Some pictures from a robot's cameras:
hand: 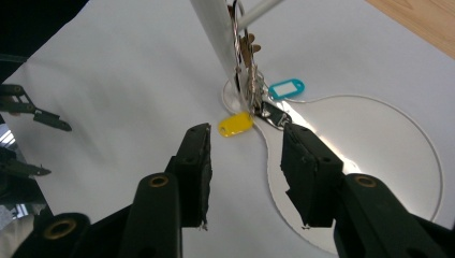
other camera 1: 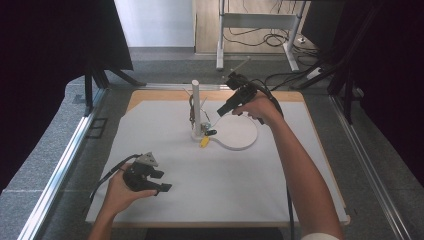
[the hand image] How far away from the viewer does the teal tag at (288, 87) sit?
28.9 centimetres

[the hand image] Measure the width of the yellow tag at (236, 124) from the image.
2.1 centimetres

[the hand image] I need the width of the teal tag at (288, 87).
2.2 centimetres

